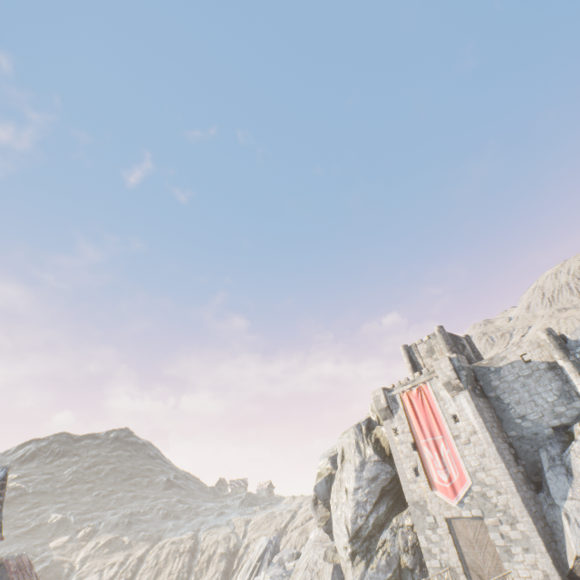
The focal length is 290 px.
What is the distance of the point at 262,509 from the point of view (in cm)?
7650

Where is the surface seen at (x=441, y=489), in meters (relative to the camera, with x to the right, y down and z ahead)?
(11.95, 15.73, 22.83)

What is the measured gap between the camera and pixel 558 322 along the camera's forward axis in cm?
5422

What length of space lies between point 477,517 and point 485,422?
6.52 m

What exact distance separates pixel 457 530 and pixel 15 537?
85.0m

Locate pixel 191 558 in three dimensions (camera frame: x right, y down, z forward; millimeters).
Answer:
(-17928, 48992, 52875)

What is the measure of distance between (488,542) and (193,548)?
2283 inches

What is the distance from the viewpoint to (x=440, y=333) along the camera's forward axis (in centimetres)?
3120

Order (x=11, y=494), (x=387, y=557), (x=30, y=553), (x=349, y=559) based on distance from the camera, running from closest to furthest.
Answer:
1. (x=387, y=557)
2. (x=349, y=559)
3. (x=30, y=553)
4. (x=11, y=494)

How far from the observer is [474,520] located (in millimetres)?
20984

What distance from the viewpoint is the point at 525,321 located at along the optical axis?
76625 millimetres

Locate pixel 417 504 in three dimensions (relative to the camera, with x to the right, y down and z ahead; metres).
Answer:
(10.65, 17.92, 24.25)

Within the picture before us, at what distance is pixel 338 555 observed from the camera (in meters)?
31.7

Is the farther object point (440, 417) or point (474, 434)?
point (440, 417)

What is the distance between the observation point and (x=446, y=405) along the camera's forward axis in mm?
24375

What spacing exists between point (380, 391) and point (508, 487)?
1168 centimetres

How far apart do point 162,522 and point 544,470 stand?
82.8 meters

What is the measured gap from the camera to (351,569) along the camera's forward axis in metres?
26.7

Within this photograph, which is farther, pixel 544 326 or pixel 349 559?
pixel 544 326

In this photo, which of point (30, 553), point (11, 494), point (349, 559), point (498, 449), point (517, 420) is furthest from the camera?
point (11, 494)

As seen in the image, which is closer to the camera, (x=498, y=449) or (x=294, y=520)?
(x=498, y=449)

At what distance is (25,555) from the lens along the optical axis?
27094mm

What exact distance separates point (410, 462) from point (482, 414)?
305 inches
